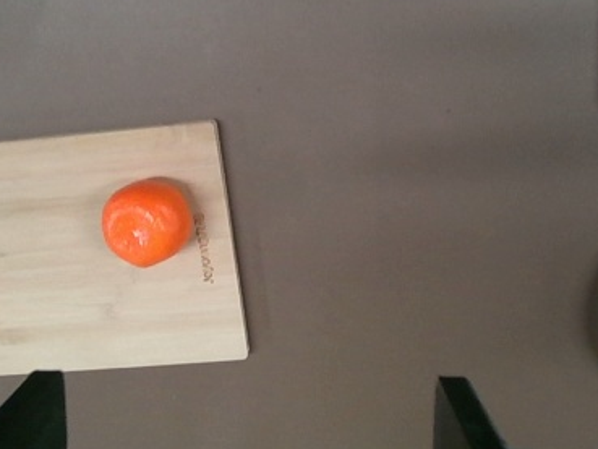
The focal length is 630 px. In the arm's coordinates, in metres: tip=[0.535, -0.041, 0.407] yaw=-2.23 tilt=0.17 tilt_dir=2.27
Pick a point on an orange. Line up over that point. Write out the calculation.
Orange: at (146, 219)
Going straight down, the gripper lands at: (294, 128)
Offset right in the picture: about -0.119 m
Offset up in the picture: about -0.059 m
Picture right, in the arm's axes = (cos(yaw), sin(yaw)) = (cos(-2.23), sin(-2.23)) = (-0.612, -0.790)
Picture up, in the arm's axes = (-sin(yaw), cos(yaw)) = (0.790, -0.612)
Move = offset right * picture right + offset up * picture up = -0.119 * (-0.612, -0.790) + (-0.059) * (0.790, -0.612) = (0.026, 0.130) m
New position = tip + move = (0.535, -0.041) + (0.026, 0.130) = (0.561, 0.089) m
Distance to move = sqrt(0.026^2 + 0.130^2) = 0.133 m
Lined up before moving (within 0.02 m)? 0.133 >= 0.02, so no
